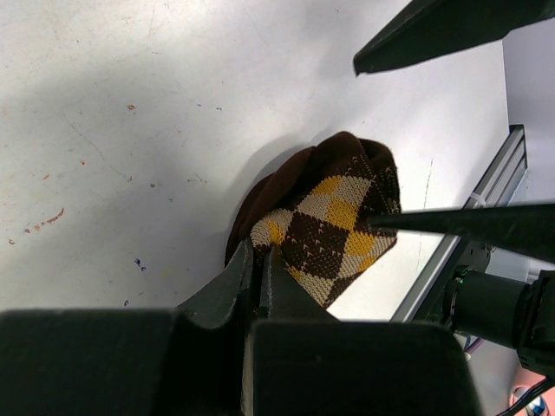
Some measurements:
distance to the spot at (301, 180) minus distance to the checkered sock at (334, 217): 24 millimeters.
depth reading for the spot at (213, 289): 92 millimeters.
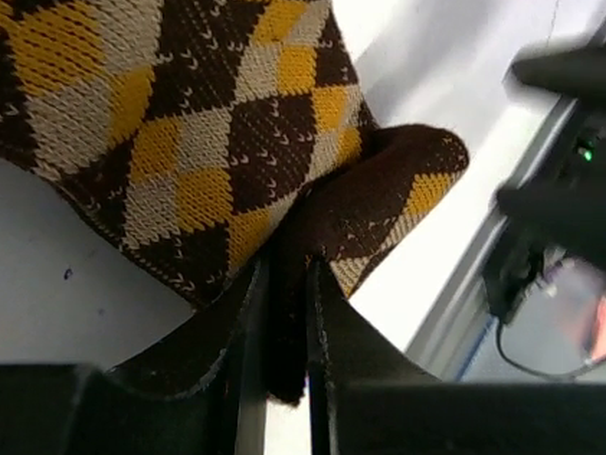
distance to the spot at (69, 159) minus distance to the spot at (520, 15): -146 millimeters.
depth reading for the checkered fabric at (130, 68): 97 millimeters.
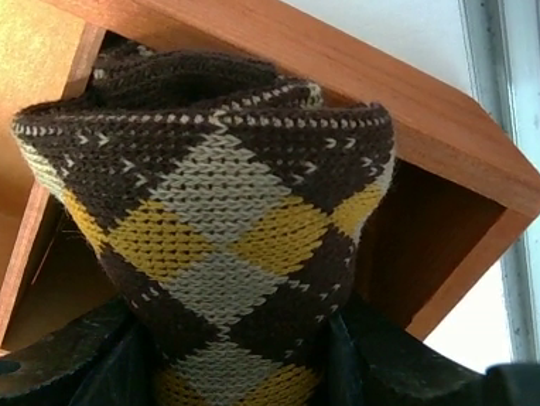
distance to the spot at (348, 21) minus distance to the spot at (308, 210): 57 millimeters.
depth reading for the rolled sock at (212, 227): 75 millimeters.
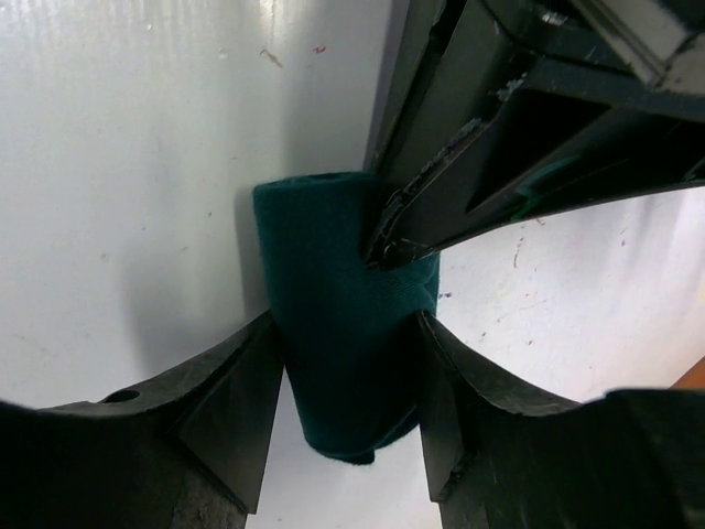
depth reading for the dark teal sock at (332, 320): 129 millimeters.
